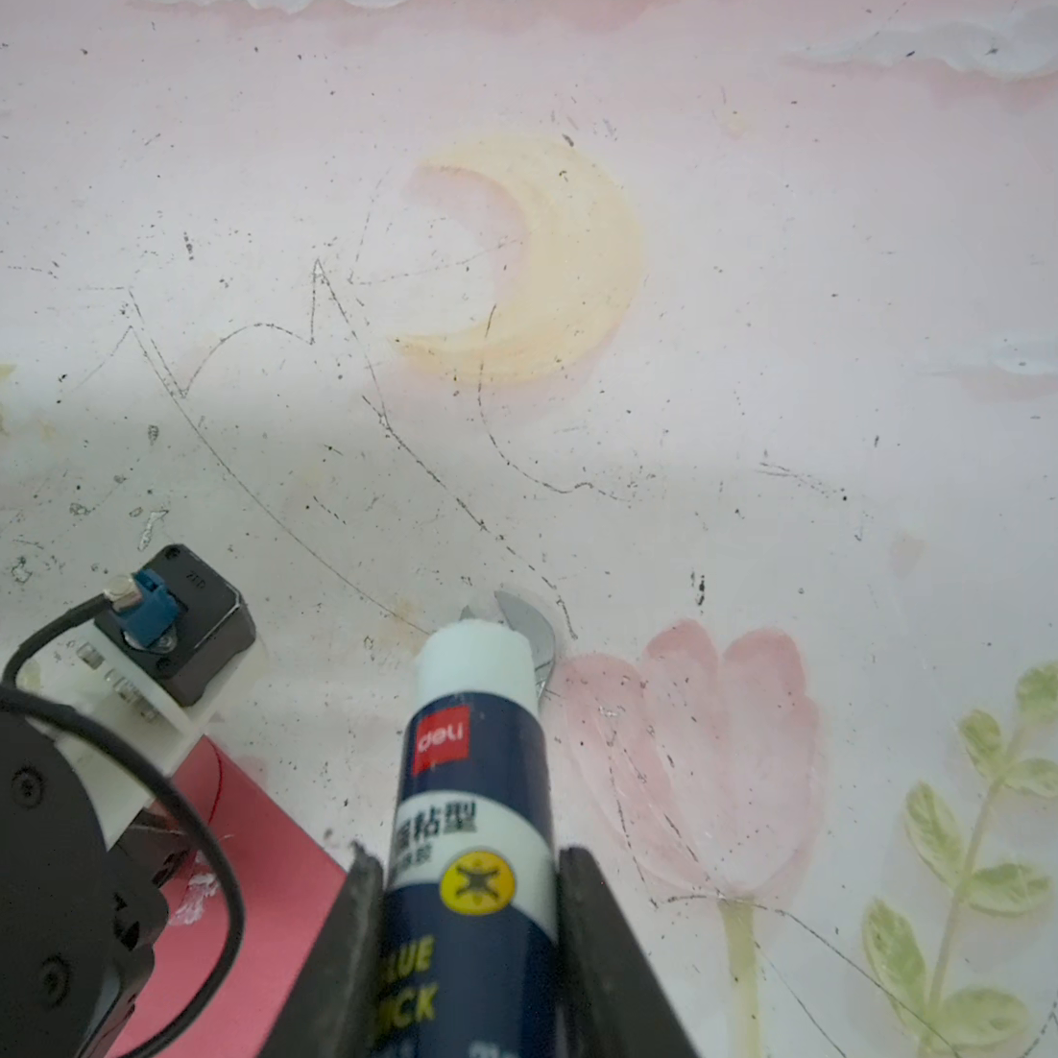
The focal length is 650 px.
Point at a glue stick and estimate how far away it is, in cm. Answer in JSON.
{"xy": [461, 1052], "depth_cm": 6.3}
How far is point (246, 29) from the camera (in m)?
0.42
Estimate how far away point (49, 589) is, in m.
0.31
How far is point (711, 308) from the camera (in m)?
0.32
